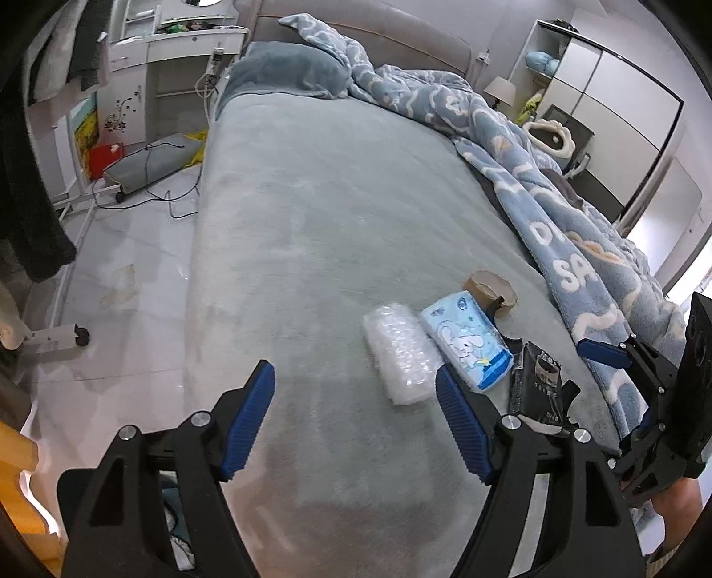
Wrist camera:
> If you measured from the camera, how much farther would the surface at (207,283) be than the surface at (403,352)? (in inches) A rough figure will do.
2 inches
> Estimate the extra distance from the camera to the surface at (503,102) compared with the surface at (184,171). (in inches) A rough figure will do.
25 inches
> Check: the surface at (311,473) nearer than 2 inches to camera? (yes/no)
No
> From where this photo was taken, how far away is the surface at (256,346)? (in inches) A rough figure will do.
7 inches
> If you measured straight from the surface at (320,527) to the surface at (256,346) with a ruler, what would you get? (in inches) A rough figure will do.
5 inches
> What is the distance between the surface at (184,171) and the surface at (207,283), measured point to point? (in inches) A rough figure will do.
44 inches
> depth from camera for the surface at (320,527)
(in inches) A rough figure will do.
4 inches
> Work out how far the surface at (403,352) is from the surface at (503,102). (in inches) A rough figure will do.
98 inches
